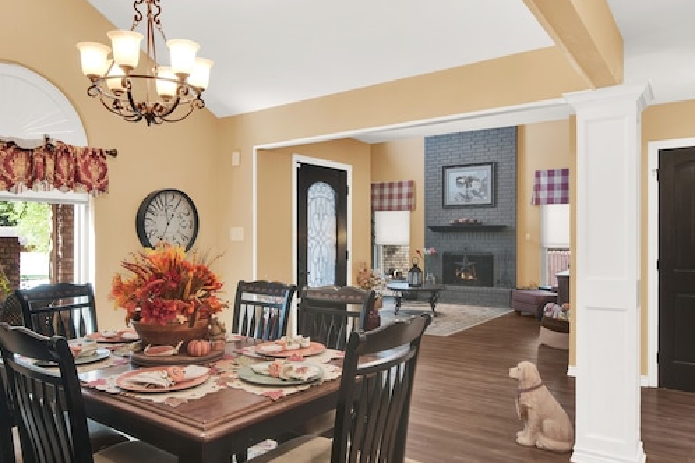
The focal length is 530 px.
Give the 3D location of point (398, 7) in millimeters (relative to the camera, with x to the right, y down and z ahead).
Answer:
(322, -1440, 3503)

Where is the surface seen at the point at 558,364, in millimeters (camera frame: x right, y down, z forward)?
(2053, 1305, 5344)

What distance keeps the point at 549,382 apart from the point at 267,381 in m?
3.53

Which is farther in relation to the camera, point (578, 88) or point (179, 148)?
point (179, 148)

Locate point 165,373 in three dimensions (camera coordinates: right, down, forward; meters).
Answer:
(-0.65, 0.51, 1.86)

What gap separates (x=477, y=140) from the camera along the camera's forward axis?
9913 millimetres

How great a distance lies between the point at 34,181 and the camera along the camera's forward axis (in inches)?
141

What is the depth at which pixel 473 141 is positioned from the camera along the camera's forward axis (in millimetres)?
9955

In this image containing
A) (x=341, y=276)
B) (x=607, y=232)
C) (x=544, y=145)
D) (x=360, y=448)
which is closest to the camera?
(x=360, y=448)

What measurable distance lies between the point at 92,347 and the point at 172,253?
626 millimetres

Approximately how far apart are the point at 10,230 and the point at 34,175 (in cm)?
53

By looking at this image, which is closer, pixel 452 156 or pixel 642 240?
pixel 642 240

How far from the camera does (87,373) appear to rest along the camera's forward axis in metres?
2.01

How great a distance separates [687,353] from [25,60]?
5.52 metres

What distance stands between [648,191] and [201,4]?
3.82 m

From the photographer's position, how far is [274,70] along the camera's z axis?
4362 mm

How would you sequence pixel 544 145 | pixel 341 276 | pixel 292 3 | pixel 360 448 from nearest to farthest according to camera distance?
1. pixel 360 448
2. pixel 292 3
3. pixel 341 276
4. pixel 544 145

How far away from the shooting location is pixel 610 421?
303 centimetres

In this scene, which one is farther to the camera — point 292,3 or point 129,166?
point 129,166

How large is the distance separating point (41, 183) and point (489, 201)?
7.70m

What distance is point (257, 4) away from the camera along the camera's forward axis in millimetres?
3733

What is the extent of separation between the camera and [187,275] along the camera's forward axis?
2.17 meters

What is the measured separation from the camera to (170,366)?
209 cm
